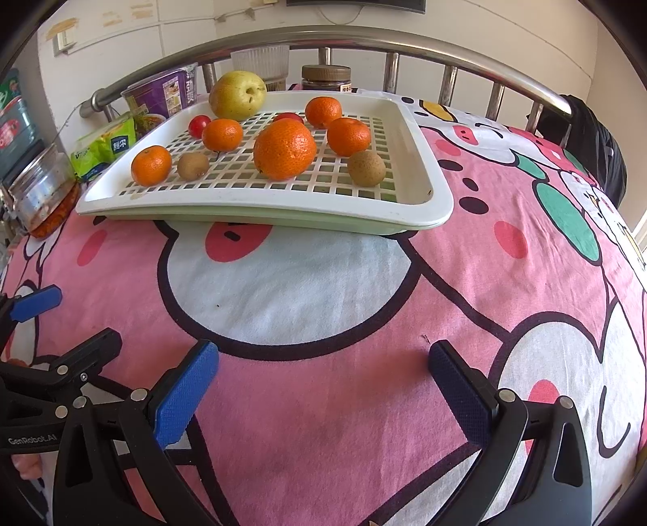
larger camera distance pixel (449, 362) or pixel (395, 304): pixel (395, 304)
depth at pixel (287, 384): 10 cm
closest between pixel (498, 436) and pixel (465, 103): pixel (498, 436)
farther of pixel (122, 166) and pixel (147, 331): pixel (122, 166)
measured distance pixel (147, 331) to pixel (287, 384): 9 cm
